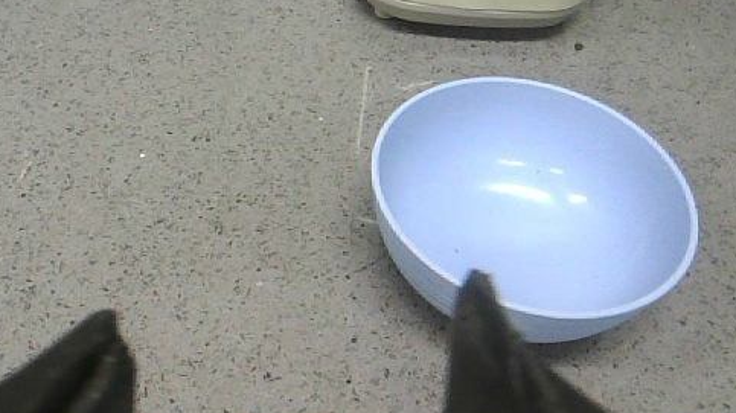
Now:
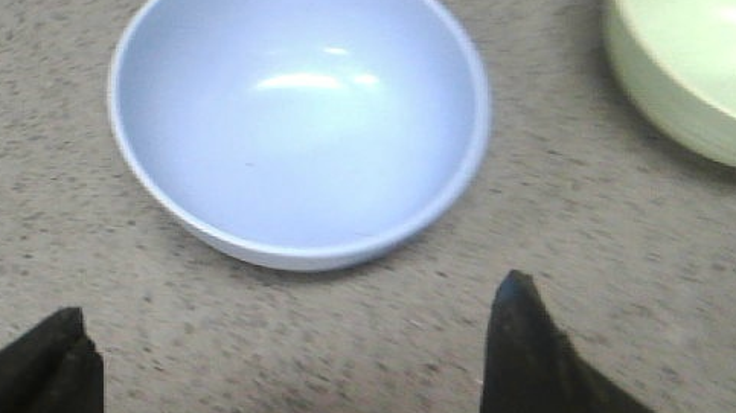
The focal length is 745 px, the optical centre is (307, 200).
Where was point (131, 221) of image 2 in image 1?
[348, 276]
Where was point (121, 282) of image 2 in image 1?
[334, 321]
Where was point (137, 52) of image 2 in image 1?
[392, 135]
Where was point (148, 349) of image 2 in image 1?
[350, 381]
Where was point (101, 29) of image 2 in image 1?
[343, 124]
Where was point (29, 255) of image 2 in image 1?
[262, 282]
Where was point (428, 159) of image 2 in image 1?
[628, 273]
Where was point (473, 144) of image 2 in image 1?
[680, 259]
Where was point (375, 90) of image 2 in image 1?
[579, 211]
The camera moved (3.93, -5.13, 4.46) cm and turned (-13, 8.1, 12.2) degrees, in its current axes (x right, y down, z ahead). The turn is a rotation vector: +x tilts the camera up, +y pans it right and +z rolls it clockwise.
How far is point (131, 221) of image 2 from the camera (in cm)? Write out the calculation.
Match in image 1: (348, 276)
Lens distortion: small
With the camera's turn undone = (348, 276) rotated by (13, -8.1, -12.2) degrees = (240, 108)
Parallax in y = 108 - 221 = -113 px
Pixels from centre = 108 - 200 = -92 px
Depth = (focal length · move down - pixels from centre · move ahead) / parallax = (745 · (-5.13) - (-92) · 4.46) / (-113) = (-3821.85 - (-410.32)) / (-113) = -3411.53 / (-113) = 30.2 cm
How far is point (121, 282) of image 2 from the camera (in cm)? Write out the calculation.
Match in image 1: (334, 321)
Lens distortion: small
With the camera's turn undone = (334, 321) rotated by (13, -8.1, -12.2) degrees = (236, 155)
Parallax in y = 155 - 282 = -127 px
Pixels from centre = 155 - 200 = -45 px
Depth = (focal length · move down - pixels from centre · move ahead) / parallax = (745 · (-5.13) - (-45) · 4.46) / (-127) = (-3821.85 - (-200.7)) / (-127) = -3621.15 / (-127) = 28.5 cm
